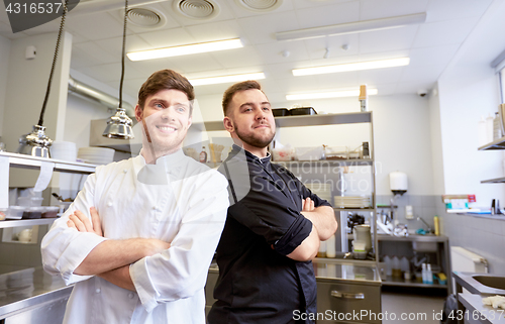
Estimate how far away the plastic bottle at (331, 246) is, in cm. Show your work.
Edges: (332, 235), (332, 257)
Real size ~ 18.1 cm
Apparent size = 257 - 235 = 22 px
Focal length ~ 310 px
Distance = focal length * real size / apparent size = 310 * 18.1 / 22 = 255.0 cm
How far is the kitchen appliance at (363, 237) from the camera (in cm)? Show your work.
Edges: (364, 224), (367, 252)
Real size ~ 23.2 cm
Apparent size = sqrt((367 - 364)**2 + (252 - 224)**2) = 28 px
Distance = focal length * real size / apparent size = 310 * 23.2 / 28 = 256.9 cm
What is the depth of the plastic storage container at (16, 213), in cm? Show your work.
Edges: (6, 212), (23, 212)
Real size ~ 9.2 cm
Apparent size = 23 - 6 = 17 px
Distance = focal length * real size / apparent size = 310 * 9.2 / 17 = 167.8 cm
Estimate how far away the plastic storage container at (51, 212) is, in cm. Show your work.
Edges: (41, 211), (58, 211)
Real size ~ 9.8 cm
Apparent size = 58 - 41 = 17 px
Distance = focal length * real size / apparent size = 310 * 9.8 / 17 = 178.7 cm
